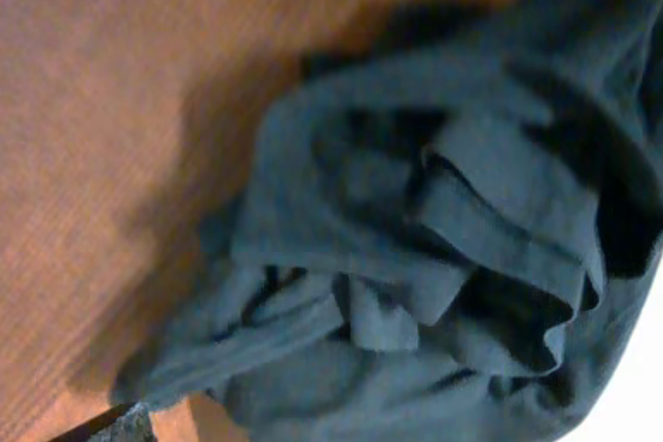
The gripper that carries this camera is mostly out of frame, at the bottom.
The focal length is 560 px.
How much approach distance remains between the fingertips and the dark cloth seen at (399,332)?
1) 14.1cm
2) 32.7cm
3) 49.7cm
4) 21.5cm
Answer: 1
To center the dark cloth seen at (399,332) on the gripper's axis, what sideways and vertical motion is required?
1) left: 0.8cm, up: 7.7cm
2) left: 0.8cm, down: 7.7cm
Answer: 2
